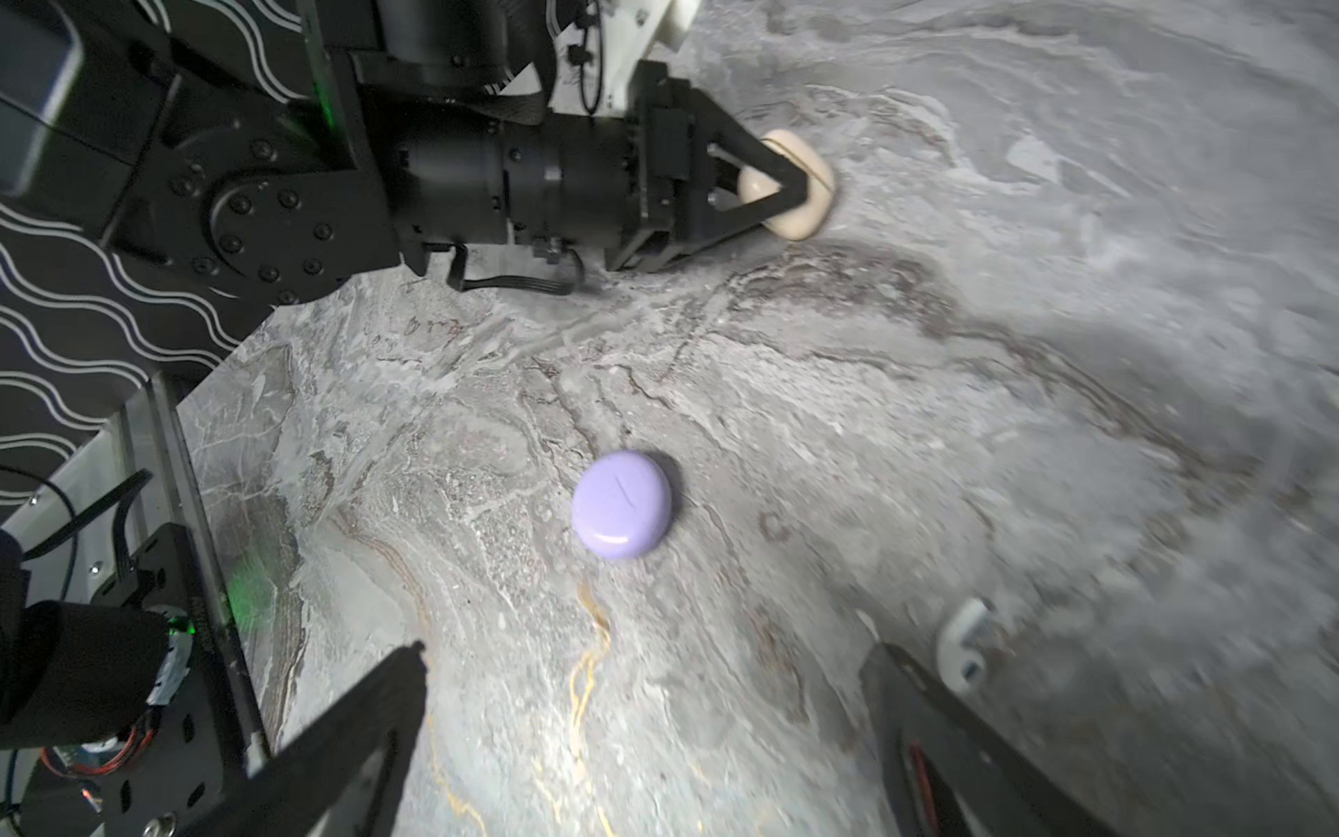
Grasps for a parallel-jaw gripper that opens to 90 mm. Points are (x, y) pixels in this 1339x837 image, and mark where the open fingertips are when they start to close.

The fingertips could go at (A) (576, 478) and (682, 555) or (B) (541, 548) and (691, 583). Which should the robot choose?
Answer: A

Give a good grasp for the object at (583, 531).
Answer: [[581, 572], [672, 451]]

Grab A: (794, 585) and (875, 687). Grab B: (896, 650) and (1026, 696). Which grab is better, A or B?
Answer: B

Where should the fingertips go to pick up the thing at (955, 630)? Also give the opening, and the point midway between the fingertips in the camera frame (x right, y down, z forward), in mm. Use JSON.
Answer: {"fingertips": [[916, 595], [1014, 714]], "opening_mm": 42, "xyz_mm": [114, 82, 168]}

